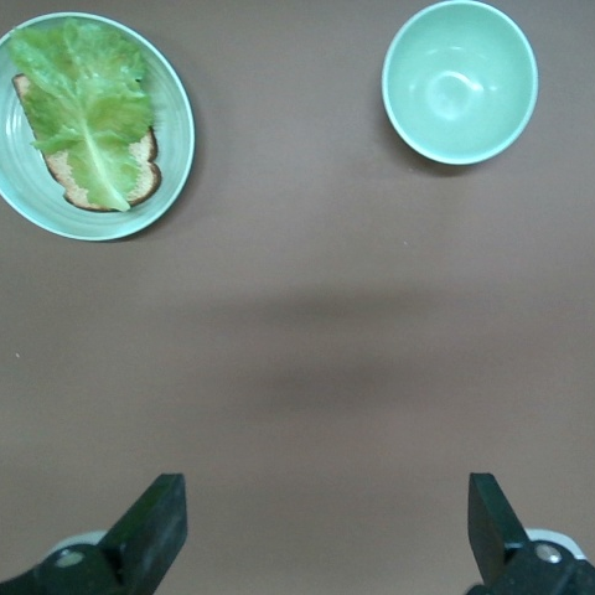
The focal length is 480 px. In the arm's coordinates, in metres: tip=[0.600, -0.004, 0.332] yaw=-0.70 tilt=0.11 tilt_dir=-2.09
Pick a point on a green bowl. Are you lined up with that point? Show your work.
Green bowl: at (460, 77)
Spot straight below the gripper: (341, 298)
Offset right in the image ≈ 0.117 m
Offset up in the image ≈ 0.209 m
Image right, in the arm's axes = (cos(yaw), sin(yaw)) = (cos(-0.70), sin(-0.70)) = (0.765, -0.644)
Image up, in the arm's axes = (-sin(yaw), cos(yaw)) = (0.644, 0.765)
Move = offset right × image right + offset up × image up = 0.117 × (0.765, -0.644) + 0.209 × (0.644, 0.765) = (0.224, 0.085) m
Goal = tip + move = (0.600, -0.004) + (0.224, 0.085) = (0.824, 0.081) m
Length of the move = √(0.224² + 0.085²) = 0.240 m
Lined up (within 0.02 m)? 0.240 ≥ 0.02, so no
